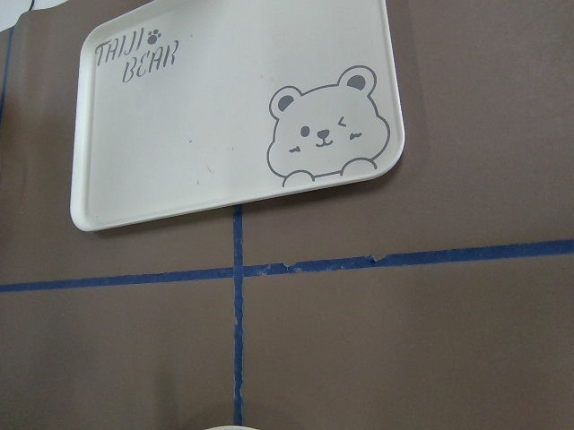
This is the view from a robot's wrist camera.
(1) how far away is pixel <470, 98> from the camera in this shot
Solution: 333 millimetres
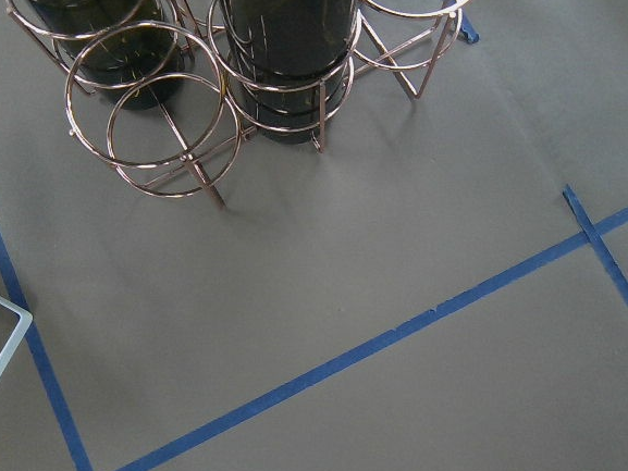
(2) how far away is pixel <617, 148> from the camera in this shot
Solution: 394 millimetres
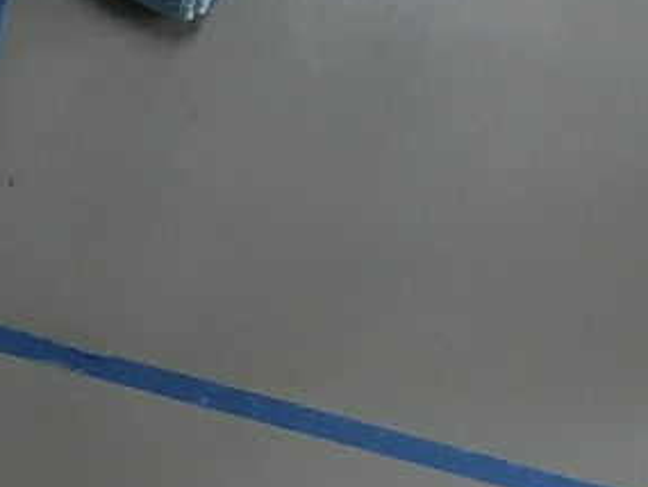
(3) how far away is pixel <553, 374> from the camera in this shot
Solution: 409 millimetres
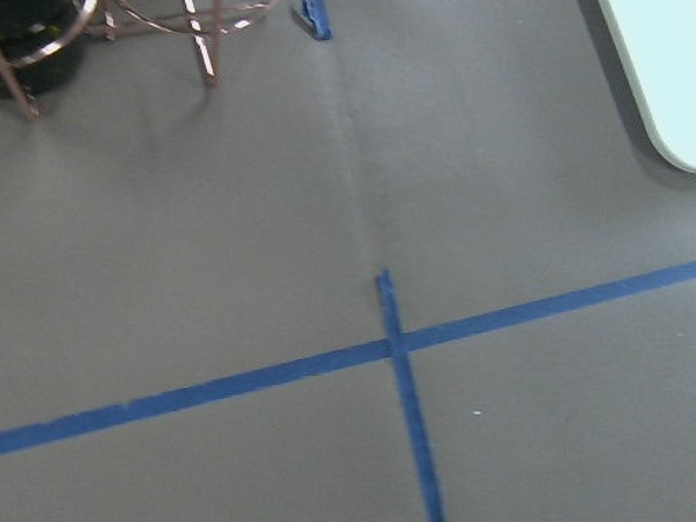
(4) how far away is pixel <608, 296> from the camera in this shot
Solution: 372 millimetres
